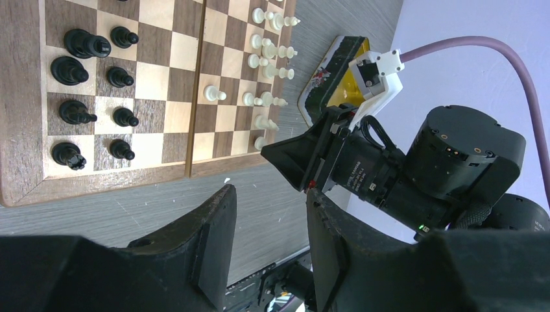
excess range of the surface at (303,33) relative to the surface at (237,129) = 4 inches.
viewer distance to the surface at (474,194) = 8 inches.
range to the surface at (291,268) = 24 inches.
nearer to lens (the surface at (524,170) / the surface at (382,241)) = The surface at (382,241).
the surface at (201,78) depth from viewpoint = 11 inches.
